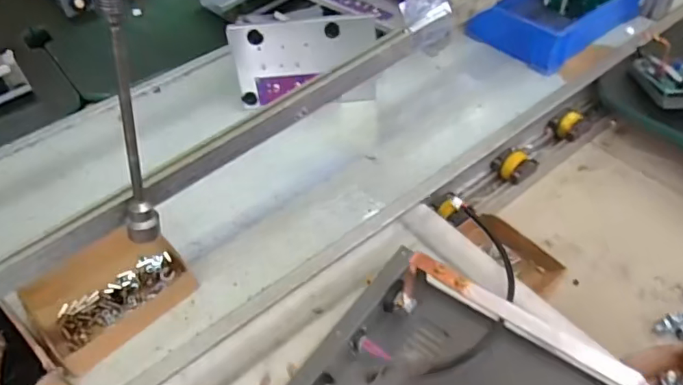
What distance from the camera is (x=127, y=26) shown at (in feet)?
3.594

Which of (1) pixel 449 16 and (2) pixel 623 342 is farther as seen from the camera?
(2) pixel 623 342

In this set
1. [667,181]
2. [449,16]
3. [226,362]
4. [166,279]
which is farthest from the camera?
[667,181]

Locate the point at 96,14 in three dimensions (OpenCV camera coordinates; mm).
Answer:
(-541, -394, 1136)

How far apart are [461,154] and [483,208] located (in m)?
0.092

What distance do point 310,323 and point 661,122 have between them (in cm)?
63.8

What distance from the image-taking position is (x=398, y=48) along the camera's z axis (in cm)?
49.7

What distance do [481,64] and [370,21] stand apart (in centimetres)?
25.0

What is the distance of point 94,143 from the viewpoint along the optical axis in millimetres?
857

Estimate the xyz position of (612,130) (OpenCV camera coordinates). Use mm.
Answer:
(485, -111, 929)

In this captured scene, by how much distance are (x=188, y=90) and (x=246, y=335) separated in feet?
1.755

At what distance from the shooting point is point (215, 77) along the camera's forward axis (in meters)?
0.982

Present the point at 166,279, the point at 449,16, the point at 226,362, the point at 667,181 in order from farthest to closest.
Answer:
the point at 667,181, the point at 166,279, the point at 226,362, the point at 449,16

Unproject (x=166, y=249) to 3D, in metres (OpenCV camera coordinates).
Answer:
(-0.228, 0.074, 0.674)

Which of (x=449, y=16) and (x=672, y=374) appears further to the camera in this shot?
(x=672, y=374)

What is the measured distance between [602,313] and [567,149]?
0.888 ft

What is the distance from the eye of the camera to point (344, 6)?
967mm

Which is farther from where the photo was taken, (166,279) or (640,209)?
(640,209)

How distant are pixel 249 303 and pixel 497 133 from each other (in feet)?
1.490

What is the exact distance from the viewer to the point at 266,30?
806mm

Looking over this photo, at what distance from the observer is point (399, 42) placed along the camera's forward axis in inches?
19.43

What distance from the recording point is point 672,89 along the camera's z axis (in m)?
0.812

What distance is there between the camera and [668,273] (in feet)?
2.419
